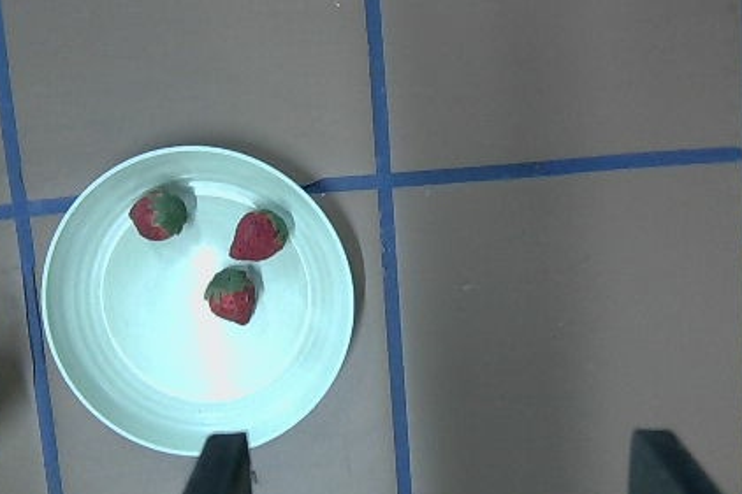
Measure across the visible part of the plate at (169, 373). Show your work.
Physical size ≈ 19.8 cm
Opposite edges: (45, 321), (351, 276)
Size in the image = √((351 - 45)² + (321 - 276)²) = 309 px
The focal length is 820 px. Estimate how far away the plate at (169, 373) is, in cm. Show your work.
Depth = focal length · physical size / size in the image = 820 · 19.8 / 309 = 52.5 cm
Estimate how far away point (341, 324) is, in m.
0.533
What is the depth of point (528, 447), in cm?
56.2
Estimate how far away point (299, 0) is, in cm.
52.2
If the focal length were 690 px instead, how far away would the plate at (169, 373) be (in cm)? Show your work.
Depth = focal length · physical size / size in the image = 690 · 19.8 / 309 = 44.2 cm
